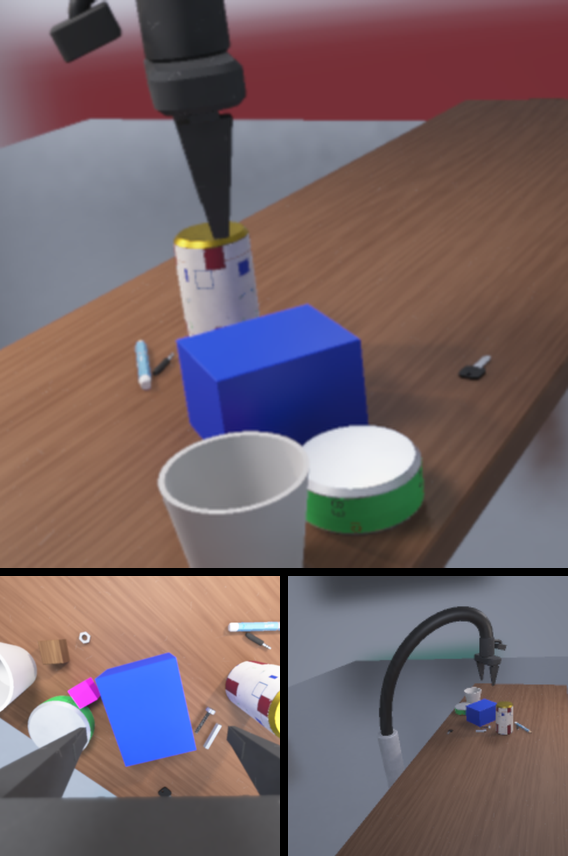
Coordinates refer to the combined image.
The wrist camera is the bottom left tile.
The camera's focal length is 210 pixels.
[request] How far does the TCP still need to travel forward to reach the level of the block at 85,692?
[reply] 0.143 m
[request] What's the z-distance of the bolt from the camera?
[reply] 0.311 m
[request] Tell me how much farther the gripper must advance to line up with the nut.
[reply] 0.166 m
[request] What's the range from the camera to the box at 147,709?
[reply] 0.237 m
